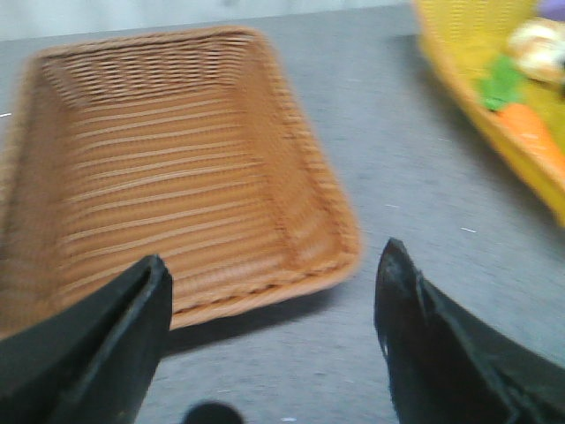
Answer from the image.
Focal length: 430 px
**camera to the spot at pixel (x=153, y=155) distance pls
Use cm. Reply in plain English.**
The distance from the camera to the spot at pixel (x=153, y=155) is 42.3cm.

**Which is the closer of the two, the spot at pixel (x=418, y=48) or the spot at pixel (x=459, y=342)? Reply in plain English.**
Measured from the camera, the closer of the spot at pixel (x=418, y=48) and the spot at pixel (x=459, y=342) is the spot at pixel (x=459, y=342).

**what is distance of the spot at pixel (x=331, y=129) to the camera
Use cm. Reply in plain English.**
Relative to the camera, the spot at pixel (x=331, y=129) sits at a depth of 47.6cm.

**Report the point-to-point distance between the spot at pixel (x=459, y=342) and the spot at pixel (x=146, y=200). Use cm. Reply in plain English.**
The distance of the spot at pixel (x=459, y=342) from the spot at pixel (x=146, y=200) is about 33.7cm.

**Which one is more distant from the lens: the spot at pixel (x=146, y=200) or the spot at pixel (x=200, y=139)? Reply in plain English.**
Of the spot at pixel (x=146, y=200) and the spot at pixel (x=200, y=139), the one farther from the camera is the spot at pixel (x=200, y=139).

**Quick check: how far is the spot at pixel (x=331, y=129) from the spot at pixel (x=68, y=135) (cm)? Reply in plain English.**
Between the spot at pixel (x=331, y=129) and the spot at pixel (x=68, y=135), the distance is 27.2cm.

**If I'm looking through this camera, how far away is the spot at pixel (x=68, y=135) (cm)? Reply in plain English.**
The z-distance from the camera to the spot at pixel (x=68, y=135) is 43.8cm.

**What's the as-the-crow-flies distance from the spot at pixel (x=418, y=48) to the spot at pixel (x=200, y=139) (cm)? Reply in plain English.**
Straight-line distance, the spot at pixel (x=418, y=48) to the spot at pixel (x=200, y=139): 35.3cm.

